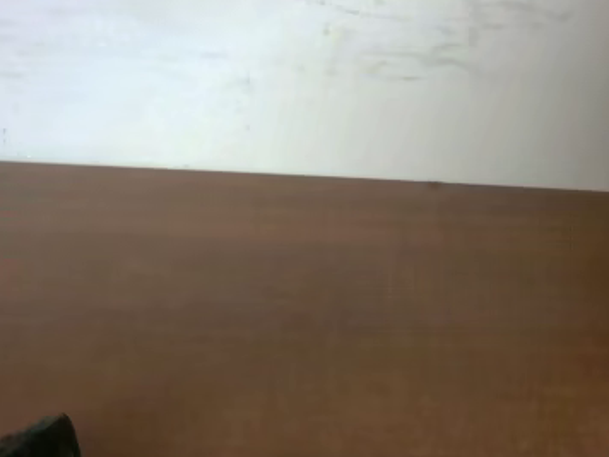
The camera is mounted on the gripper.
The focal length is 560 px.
### Depth estimate for the worktop at (360, 331), please. Roughly is fine.
~391 mm

### Camera distance of the spot at pixel (580, 40)? Roughly is fine.
~543 mm

### Verify: the spot at pixel (514, 406) has smaller depth from the camera than the spot at pixel (173, 257).
Yep

### How far is the spot at pixel (130, 38) from where the picture was taken? Roughly is fine.
~574 mm

### How far does the spot at pixel (375, 79) lie from the point of view of this shot? Roughly is fine.
~577 mm

### Is the spot at pixel (443, 83) or is the spot at pixel (122, 416) the farther one from the camera?
The spot at pixel (443, 83)

